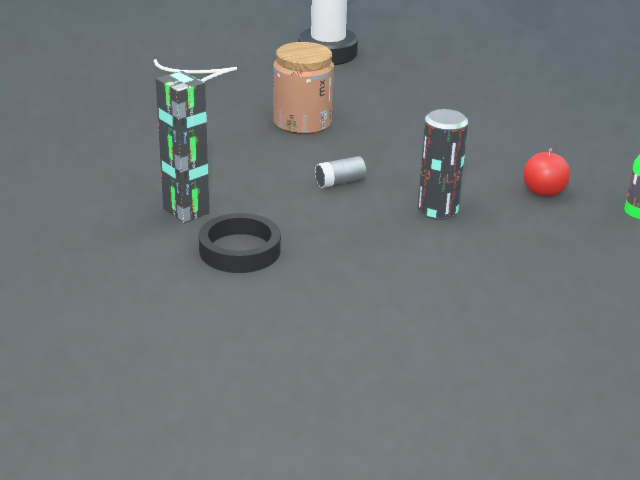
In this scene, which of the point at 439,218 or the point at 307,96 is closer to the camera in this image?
the point at 439,218

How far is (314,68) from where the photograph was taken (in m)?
1.484

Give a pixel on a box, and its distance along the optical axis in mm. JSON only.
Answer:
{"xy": [183, 145], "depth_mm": 1257}

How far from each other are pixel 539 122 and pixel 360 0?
1.975ft

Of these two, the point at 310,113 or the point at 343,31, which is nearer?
the point at 310,113

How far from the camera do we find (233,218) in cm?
128.0

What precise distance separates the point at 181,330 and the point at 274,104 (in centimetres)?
51.9

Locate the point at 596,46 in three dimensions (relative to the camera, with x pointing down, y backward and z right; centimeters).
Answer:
(-34.8, -187.7, 49.8)

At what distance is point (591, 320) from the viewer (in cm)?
115.9

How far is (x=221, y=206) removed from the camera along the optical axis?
1351 mm

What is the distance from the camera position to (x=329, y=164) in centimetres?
138.9

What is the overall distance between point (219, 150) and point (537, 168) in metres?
0.446

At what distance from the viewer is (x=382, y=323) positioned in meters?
1.143

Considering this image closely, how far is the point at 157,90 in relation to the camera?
1.252 m

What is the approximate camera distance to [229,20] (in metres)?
1.940

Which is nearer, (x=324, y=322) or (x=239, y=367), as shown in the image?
(x=239, y=367)

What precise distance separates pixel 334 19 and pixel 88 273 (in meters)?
0.733

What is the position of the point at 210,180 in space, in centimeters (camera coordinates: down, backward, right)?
(-8.0, -141.0, -14.8)
